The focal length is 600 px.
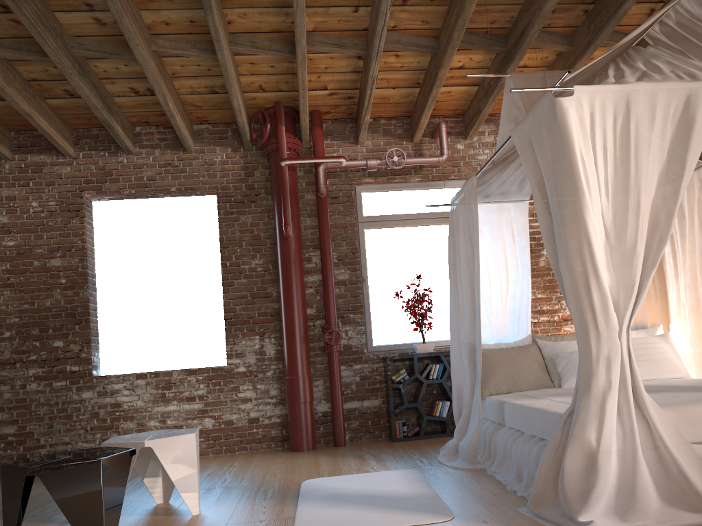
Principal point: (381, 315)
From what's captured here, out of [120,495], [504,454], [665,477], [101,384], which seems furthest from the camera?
[101,384]

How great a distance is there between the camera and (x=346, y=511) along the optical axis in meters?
3.41

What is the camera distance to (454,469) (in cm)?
438

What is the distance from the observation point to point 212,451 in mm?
6008

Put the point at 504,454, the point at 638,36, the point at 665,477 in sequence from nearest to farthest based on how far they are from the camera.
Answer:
the point at 665,477, the point at 638,36, the point at 504,454

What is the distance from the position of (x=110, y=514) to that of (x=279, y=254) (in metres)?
3.41

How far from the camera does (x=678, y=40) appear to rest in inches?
140

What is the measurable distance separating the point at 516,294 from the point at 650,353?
3.84ft

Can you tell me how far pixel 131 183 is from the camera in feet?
20.0

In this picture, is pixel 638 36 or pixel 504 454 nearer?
pixel 638 36

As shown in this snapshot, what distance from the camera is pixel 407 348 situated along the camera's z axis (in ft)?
20.9

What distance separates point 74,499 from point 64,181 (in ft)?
13.9

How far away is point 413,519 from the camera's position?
3.14 m

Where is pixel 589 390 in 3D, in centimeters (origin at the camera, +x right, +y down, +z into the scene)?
(98, 35, 286)

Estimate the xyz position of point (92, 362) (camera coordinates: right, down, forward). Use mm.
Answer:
(-2837, 466, 5943)

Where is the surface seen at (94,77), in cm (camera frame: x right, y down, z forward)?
(-241, -199, 507)

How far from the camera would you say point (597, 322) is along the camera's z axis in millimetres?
2857

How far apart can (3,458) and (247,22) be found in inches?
181

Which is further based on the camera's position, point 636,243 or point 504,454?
point 504,454

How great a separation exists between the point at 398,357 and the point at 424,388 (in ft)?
1.30

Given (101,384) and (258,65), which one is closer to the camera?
(258,65)

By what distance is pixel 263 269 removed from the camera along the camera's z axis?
6186mm

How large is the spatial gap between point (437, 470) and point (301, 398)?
6.22ft
